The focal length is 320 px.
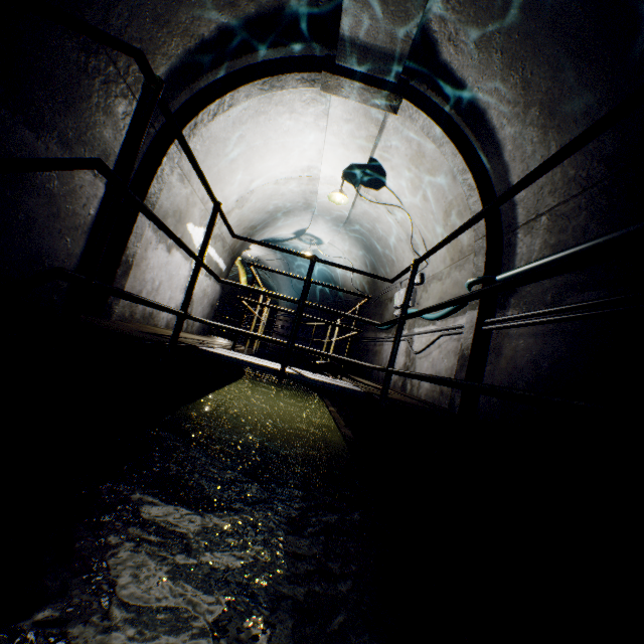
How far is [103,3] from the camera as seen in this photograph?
2.53 meters

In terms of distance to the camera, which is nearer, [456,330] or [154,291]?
[456,330]

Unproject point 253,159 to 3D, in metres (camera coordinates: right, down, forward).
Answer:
(-1.22, -2.88, 5.70)

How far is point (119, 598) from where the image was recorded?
4.46 ft

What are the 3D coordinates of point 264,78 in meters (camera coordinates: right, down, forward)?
(-0.71, -2.97, 3.94)

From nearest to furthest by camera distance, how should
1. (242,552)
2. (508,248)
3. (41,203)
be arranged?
1. (242,552)
2. (41,203)
3. (508,248)

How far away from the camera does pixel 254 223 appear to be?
8.09m

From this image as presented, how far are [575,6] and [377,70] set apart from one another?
2.01 metres

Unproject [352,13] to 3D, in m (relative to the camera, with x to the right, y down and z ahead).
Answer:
(0.32, -3.23, 3.37)

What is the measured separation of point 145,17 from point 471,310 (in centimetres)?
443

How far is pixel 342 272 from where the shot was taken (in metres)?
11.1

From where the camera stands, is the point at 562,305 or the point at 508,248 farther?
the point at 508,248

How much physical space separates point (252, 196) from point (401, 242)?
338cm

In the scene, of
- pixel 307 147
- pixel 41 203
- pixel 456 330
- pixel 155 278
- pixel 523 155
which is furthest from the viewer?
pixel 307 147

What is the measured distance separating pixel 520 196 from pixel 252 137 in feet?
13.1

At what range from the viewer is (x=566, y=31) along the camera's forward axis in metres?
2.65

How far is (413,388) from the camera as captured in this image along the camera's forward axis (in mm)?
5824

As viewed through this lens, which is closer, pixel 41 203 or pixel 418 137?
pixel 41 203

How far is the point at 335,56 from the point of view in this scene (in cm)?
400

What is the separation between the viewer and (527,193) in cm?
354

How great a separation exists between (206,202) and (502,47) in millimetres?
4613

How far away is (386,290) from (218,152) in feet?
17.8

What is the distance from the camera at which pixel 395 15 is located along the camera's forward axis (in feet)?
10.8
